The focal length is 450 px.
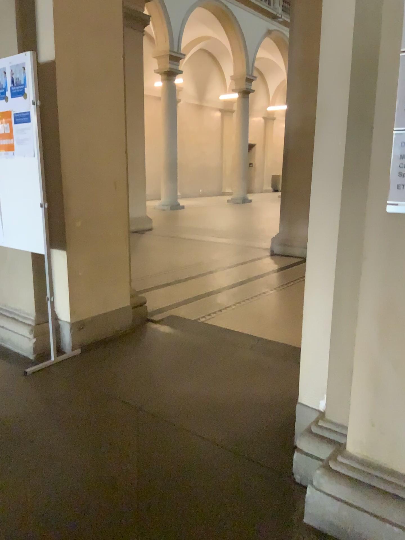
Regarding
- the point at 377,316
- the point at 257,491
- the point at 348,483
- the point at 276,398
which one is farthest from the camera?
the point at 276,398

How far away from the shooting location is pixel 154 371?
292 centimetres

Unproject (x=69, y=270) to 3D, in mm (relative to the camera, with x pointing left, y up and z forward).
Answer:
(902, -41, 3076)

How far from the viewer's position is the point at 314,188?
199cm

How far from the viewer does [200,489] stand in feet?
6.02

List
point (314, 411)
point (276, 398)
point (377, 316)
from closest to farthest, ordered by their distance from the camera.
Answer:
1. point (377, 316)
2. point (314, 411)
3. point (276, 398)

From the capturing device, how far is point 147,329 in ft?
12.1

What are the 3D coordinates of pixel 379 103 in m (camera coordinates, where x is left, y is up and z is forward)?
(-0.54, 0.49, 1.37)

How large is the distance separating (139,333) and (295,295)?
173 centimetres

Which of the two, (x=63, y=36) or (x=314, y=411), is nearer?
(x=314, y=411)

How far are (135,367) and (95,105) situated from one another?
1.79m

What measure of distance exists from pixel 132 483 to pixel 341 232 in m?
1.34

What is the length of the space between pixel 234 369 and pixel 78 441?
1148mm

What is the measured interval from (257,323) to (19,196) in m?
2.10

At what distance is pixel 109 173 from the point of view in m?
3.27

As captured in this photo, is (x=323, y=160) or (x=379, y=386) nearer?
(x=379, y=386)

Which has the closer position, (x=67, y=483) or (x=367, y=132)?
(x=367, y=132)

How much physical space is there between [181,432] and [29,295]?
1.61 metres

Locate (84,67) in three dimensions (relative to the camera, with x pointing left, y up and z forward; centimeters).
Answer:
(77, 130, 297)

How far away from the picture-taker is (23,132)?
293 centimetres

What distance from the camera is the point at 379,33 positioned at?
53.7 inches

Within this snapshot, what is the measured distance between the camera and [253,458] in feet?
6.67

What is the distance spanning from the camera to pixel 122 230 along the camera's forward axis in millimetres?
3395
